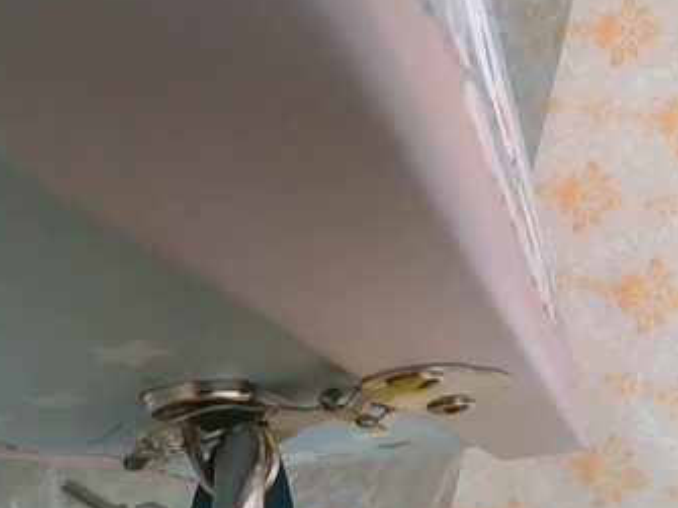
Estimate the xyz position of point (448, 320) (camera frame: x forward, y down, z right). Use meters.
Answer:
(0.074, 0.006, 0.010)

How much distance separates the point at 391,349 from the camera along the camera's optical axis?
0.258 ft

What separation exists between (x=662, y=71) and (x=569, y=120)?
0.077 meters

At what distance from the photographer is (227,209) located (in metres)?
0.055

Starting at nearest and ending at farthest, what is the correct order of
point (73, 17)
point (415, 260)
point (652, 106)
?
point (73, 17) → point (415, 260) → point (652, 106)

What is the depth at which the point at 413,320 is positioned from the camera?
73 millimetres

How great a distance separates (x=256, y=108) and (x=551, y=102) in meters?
0.700

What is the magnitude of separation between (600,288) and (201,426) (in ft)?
2.070

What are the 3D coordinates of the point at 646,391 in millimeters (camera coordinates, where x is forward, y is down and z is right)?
(653, 108, 236)

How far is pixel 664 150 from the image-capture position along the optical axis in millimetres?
676

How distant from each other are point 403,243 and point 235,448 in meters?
0.031

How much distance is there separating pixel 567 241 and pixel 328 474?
387 millimetres

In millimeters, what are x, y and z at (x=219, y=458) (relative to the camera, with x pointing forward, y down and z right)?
(79, 21, -12)

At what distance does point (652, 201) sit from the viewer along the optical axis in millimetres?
673

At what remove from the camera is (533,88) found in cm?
59.0

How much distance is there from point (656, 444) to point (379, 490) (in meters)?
0.292

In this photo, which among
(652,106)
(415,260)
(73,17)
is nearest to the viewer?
(73,17)

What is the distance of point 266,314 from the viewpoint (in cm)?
7.0

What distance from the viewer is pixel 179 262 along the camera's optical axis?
0.061 meters

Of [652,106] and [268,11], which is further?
[652,106]

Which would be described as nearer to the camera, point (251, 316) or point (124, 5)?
point (124, 5)

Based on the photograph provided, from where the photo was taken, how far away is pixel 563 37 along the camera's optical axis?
0.646m
